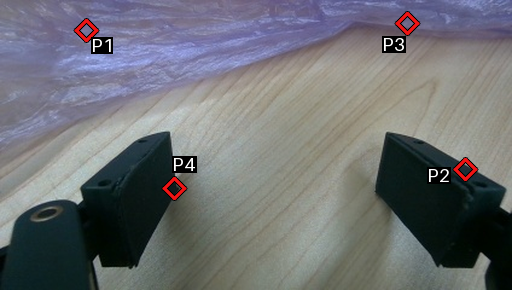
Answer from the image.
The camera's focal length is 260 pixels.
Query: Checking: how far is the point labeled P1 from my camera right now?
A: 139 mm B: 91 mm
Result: A: 139 mm
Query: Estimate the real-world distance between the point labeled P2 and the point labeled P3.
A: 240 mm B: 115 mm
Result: B: 115 mm
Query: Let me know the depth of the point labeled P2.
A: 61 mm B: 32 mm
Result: A: 61 mm
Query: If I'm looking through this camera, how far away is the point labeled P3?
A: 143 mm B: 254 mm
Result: A: 143 mm
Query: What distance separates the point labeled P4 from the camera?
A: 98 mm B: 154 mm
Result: A: 98 mm
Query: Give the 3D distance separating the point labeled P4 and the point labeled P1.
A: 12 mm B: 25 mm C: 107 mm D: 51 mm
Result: C: 107 mm
